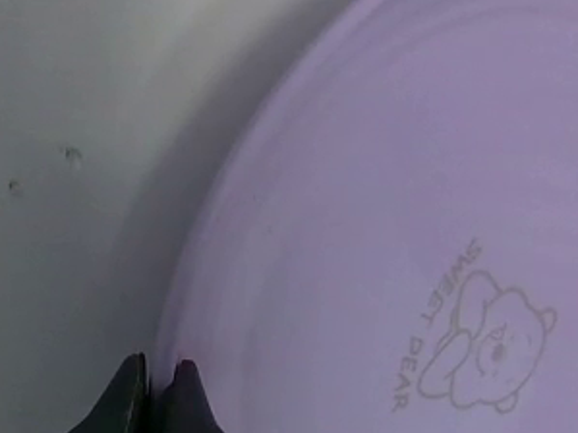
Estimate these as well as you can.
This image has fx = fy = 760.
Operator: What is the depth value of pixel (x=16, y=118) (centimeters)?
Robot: 13.3 cm
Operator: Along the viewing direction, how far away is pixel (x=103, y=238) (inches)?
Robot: 5.7 in
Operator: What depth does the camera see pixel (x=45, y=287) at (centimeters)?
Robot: 14.2 cm
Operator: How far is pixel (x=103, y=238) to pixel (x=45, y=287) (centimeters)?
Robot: 1.5 cm
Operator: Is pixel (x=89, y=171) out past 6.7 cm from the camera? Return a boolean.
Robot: True
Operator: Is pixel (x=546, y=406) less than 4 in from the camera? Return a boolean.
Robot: False
